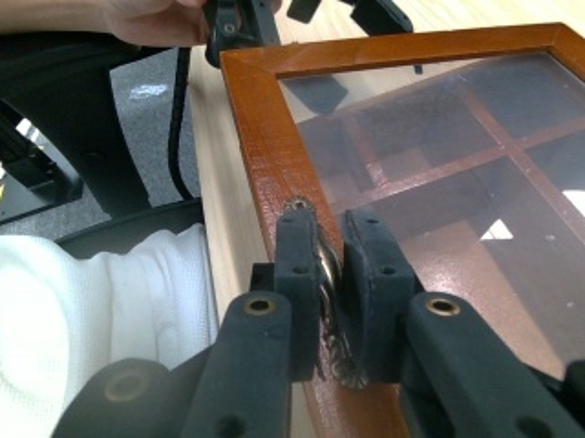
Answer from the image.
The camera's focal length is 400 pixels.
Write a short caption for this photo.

A dark robotic gripper closes around the ornate handle of a small wood-framed glass door lying on a table.

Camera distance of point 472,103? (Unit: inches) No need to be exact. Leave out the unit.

8

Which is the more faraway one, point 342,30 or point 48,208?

point 48,208

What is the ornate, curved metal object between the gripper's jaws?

It is a decorative metal handle.

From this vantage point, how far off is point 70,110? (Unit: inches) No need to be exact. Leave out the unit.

15

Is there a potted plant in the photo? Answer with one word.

No

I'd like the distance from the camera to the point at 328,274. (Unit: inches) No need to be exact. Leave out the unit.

4

